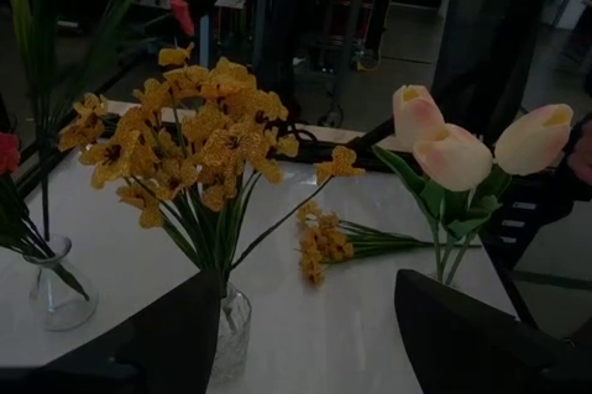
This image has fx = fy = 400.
**Question:** What's the minimum gripper opening that fits around the peach tulip near 533,141? Round it. Tell me briefly.
**Answer:** I'd estimate 3 centimetres.

**Question:** Give me the depth of the peach tulip near 533,141. Round it. Tell me briefly.
**Answer:** Estimated at 22 centimetres.

